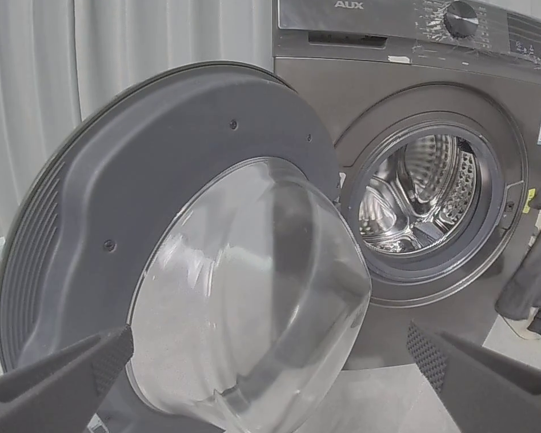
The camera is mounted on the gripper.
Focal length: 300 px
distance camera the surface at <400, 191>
The surface at <400, 191> appears at a camera distance of 81.4 centimetres.
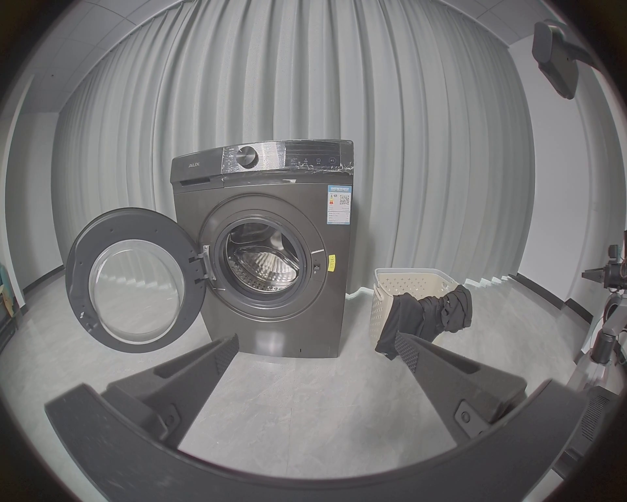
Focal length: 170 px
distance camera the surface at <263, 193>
The surface at <263, 193> appears at a camera distance of 46.6 centimetres.
